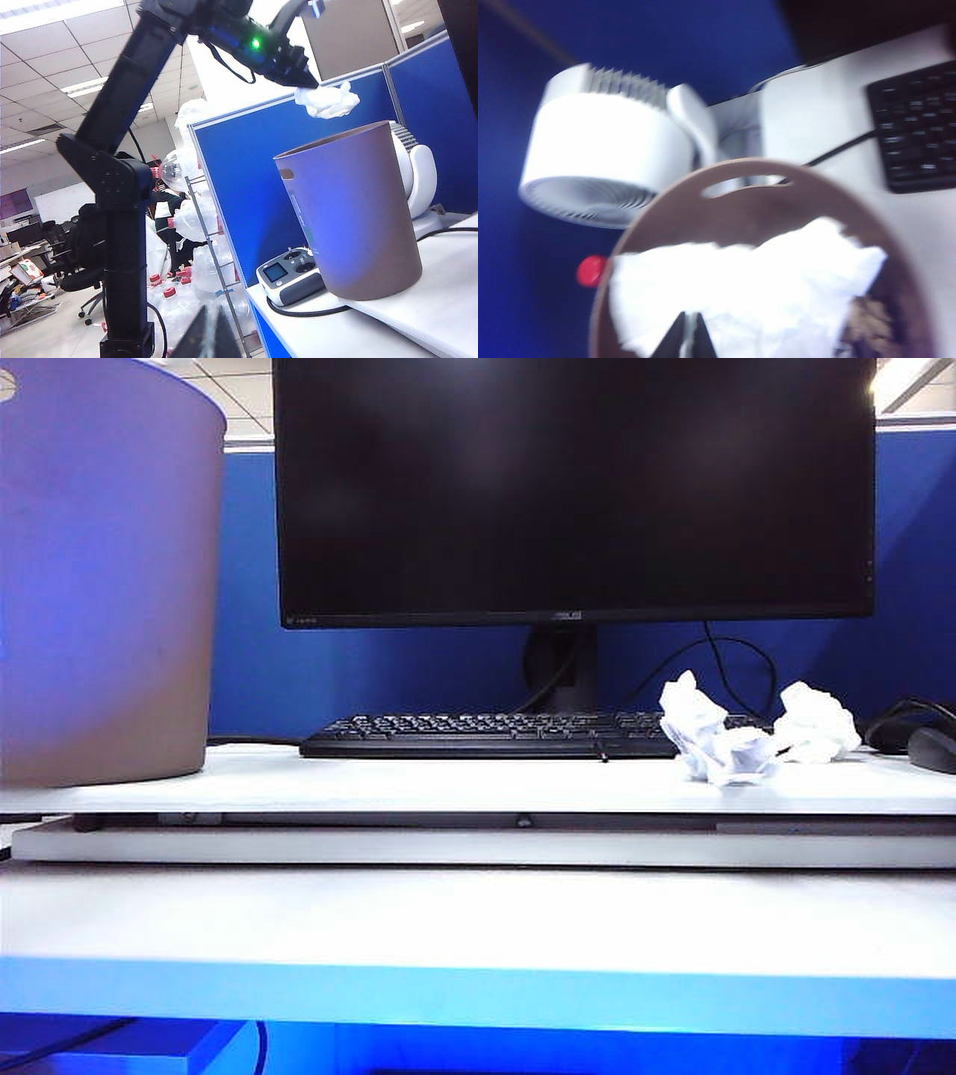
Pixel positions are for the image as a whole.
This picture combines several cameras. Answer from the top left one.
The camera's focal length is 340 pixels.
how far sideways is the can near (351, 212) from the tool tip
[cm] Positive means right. 16.3
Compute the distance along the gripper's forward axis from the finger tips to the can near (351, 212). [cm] 34.8
